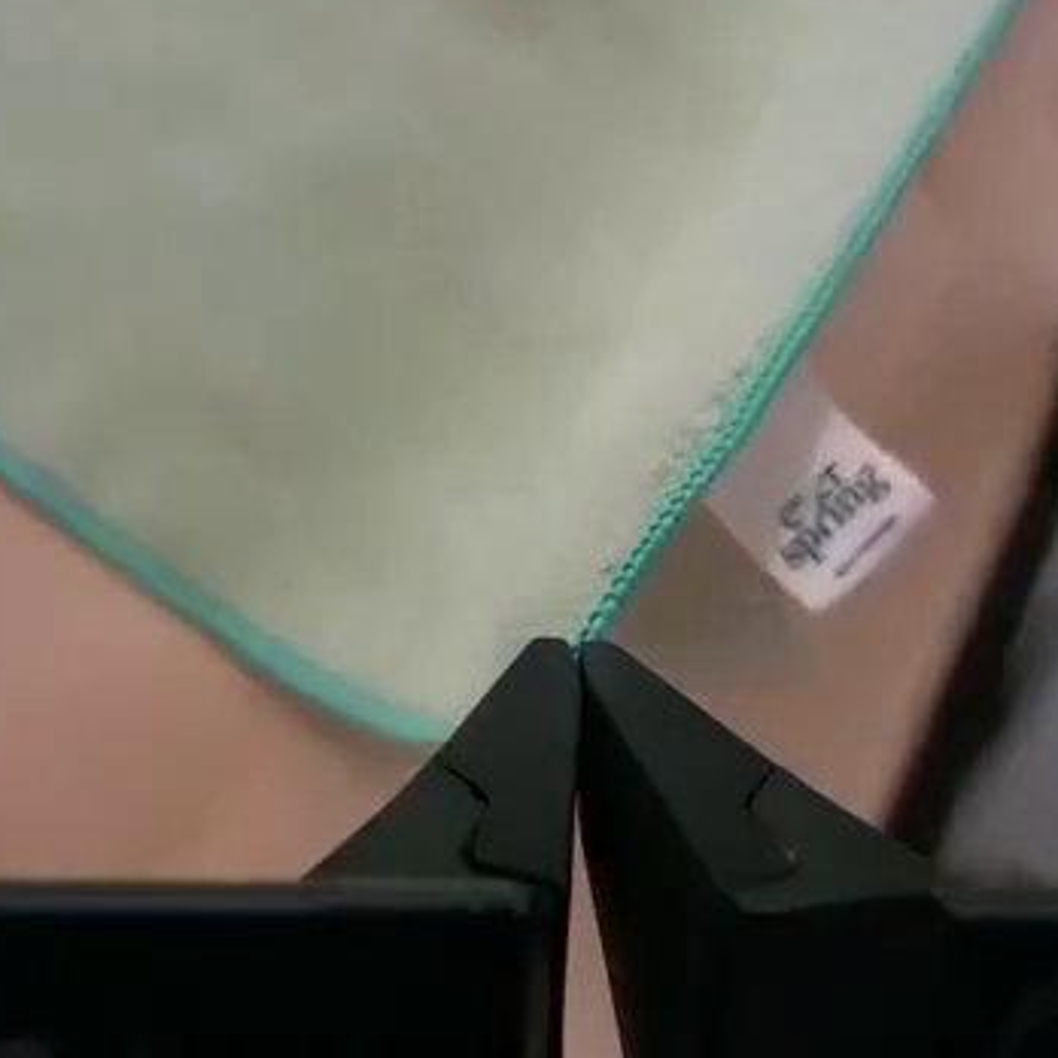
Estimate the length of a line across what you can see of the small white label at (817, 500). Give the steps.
Real size ≈ 4.8 cm
Endpoints: (758, 437), (877, 563)
Size in the image = sqrt((877 - 758)^2 + (563 - 437)^2) = 173 px
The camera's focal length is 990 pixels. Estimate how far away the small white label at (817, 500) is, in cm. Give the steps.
Depth = focal length * real size / size in the image = 990 * 4.8 / 173 = 27.5 cm
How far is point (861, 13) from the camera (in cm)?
29.6
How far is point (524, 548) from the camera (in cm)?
22.8
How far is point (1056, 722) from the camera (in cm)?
27.9
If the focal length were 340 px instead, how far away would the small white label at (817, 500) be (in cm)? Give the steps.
Depth = focal length * real size / size in the image = 340 * 4.8 / 173 = 9.4 cm
